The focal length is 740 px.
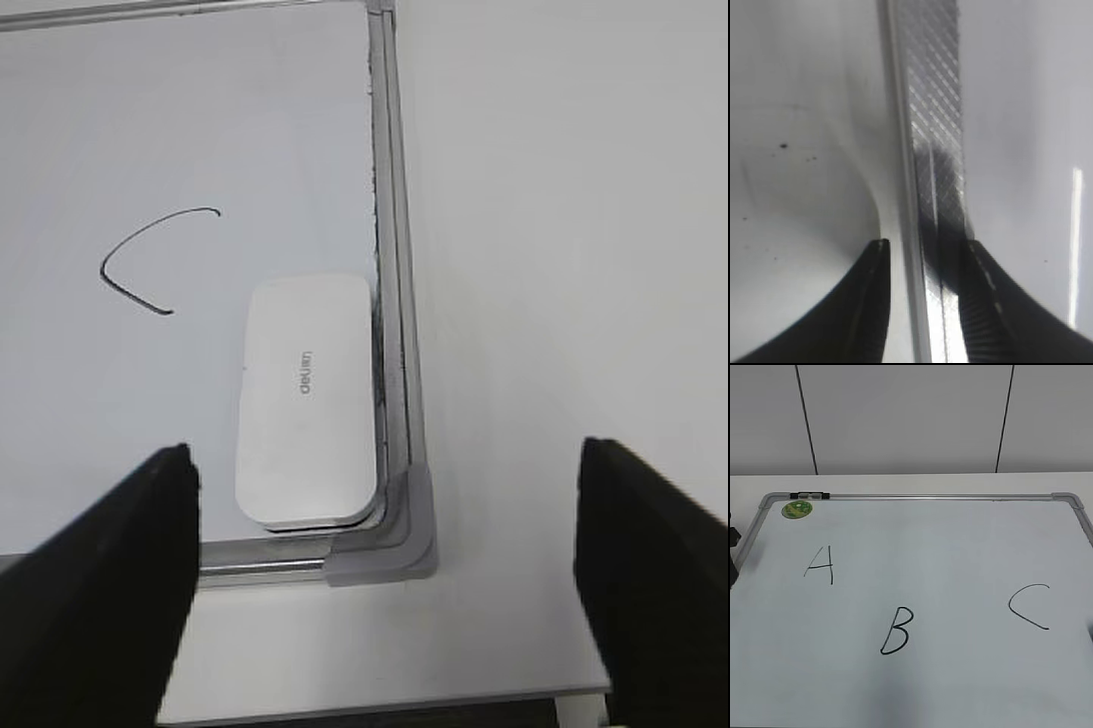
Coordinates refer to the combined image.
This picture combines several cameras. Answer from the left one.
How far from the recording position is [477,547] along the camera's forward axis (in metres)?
0.326

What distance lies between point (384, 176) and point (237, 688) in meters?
0.289

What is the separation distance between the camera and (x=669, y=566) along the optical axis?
86 mm

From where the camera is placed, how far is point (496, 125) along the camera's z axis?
1.553 ft

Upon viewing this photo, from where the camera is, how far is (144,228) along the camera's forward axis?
449 millimetres

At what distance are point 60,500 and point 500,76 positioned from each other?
0.378 metres

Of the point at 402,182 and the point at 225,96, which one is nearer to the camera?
the point at 402,182

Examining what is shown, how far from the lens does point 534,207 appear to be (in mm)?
431

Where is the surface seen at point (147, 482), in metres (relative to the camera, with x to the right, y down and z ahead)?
(-0.029, 0.016, 0.104)

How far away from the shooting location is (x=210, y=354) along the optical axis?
1.285 ft

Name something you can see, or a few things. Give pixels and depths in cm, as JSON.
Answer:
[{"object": "eraser", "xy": [305, 396], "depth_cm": 33.5}]

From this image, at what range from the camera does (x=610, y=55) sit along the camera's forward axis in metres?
0.501

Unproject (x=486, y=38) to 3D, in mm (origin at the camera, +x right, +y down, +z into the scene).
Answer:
(87, -233, 524)

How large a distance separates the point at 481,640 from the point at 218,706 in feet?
0.354

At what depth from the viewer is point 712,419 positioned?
0.346 metres

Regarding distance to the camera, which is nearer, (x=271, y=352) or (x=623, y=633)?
(x=623, y=633)

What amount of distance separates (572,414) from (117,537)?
29.5cm

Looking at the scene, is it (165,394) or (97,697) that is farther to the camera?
(165,394)
